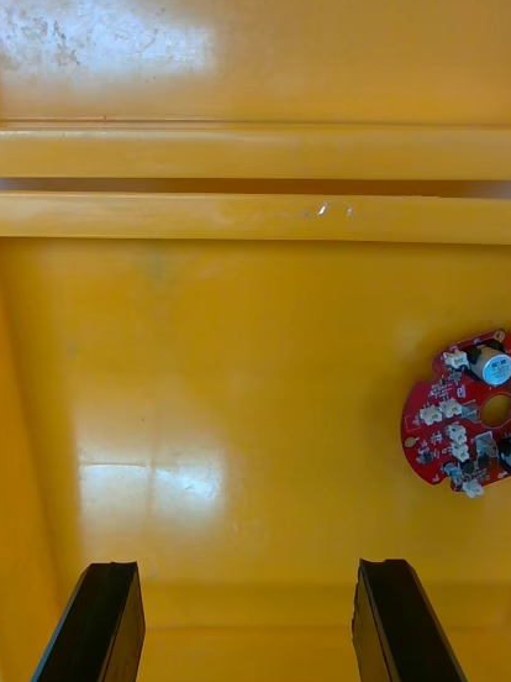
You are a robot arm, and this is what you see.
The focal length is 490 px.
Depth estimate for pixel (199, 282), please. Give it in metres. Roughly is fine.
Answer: The camera is 0.24 metres from pixel (199, 282).
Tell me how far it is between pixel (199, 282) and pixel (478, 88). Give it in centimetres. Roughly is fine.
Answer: Around 15 centimetres, point to point.
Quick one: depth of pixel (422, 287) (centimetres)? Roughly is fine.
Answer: It's roughly 24 centimetres from the lens.
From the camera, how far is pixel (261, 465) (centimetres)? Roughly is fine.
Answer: Looks like 28 centimetres.
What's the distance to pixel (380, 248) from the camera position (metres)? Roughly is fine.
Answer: I'd estimate 0.23 metres.
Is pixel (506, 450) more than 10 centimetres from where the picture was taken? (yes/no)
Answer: yes
